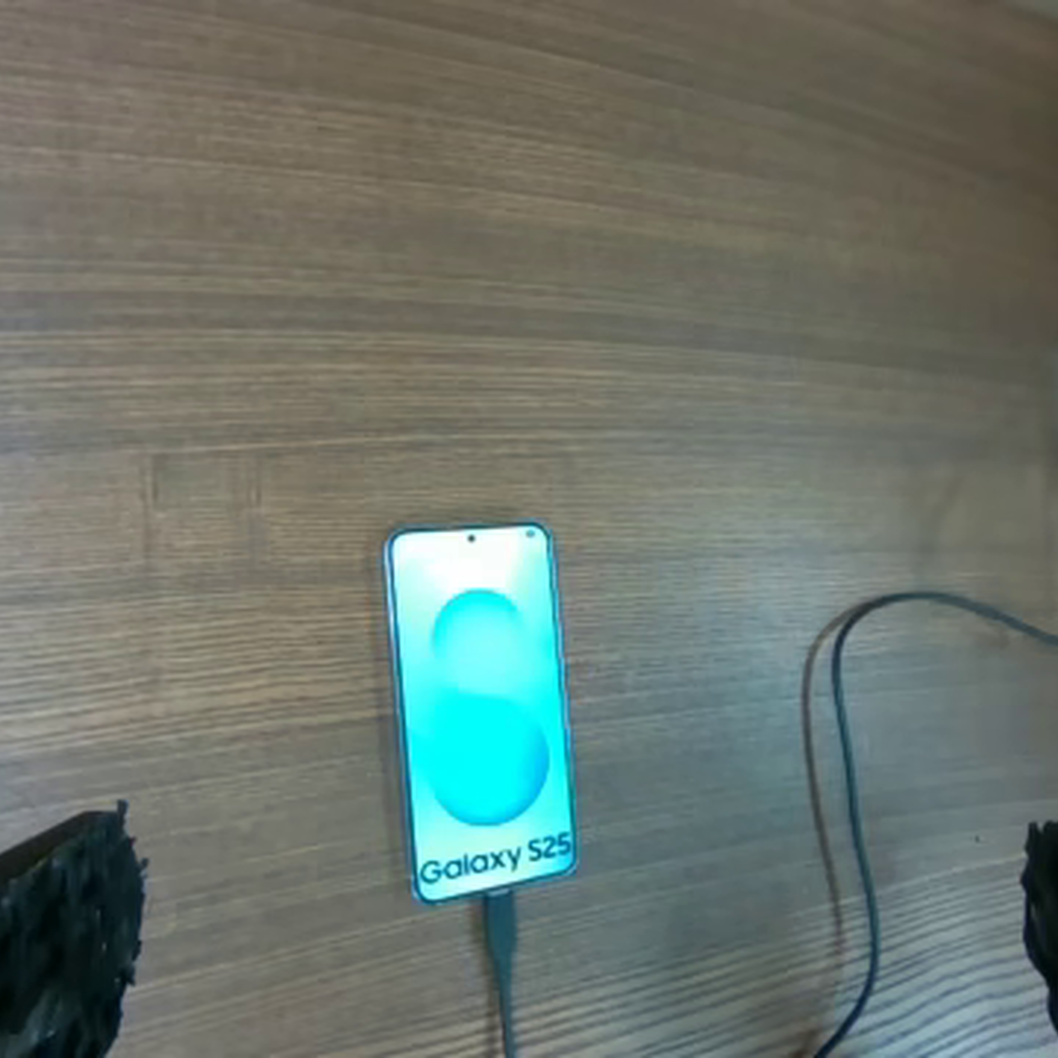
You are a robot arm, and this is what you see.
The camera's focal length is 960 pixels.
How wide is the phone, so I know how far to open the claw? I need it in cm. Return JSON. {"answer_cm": 6.8}
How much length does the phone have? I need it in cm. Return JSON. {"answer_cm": 14.4}
